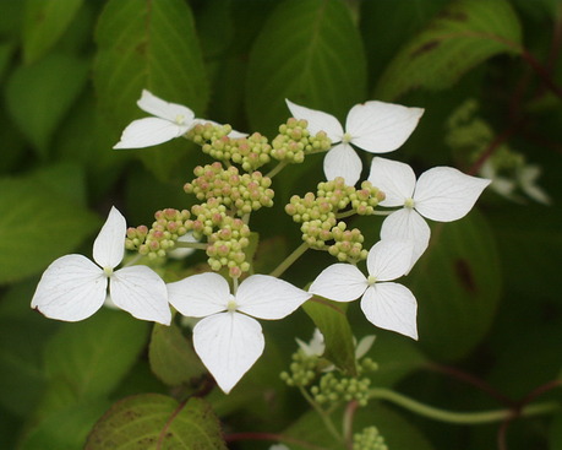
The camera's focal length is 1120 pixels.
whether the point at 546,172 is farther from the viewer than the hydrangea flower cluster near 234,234 yes
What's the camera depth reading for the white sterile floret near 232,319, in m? about 0.243 metres
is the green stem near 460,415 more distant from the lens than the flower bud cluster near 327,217 yes
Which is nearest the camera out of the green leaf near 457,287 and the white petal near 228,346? the white petal
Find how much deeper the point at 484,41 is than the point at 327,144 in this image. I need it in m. about 0.064 metres
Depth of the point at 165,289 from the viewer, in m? about 0.242 metres
